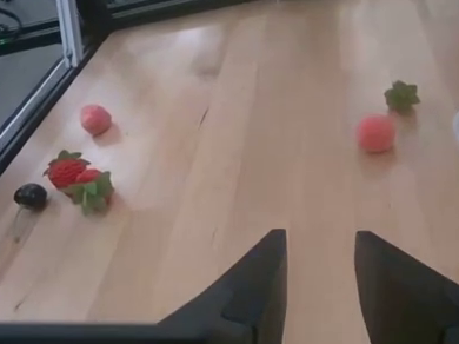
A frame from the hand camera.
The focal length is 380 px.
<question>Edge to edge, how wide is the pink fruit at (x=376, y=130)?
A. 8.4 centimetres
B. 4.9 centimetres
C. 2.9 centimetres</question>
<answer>C</answer>
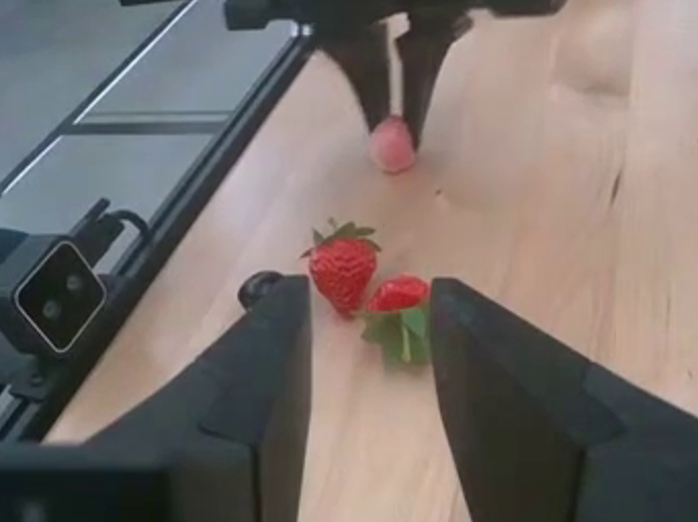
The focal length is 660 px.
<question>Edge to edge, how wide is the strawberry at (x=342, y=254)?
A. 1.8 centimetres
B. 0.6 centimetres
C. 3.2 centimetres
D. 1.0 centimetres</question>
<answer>C</answer>
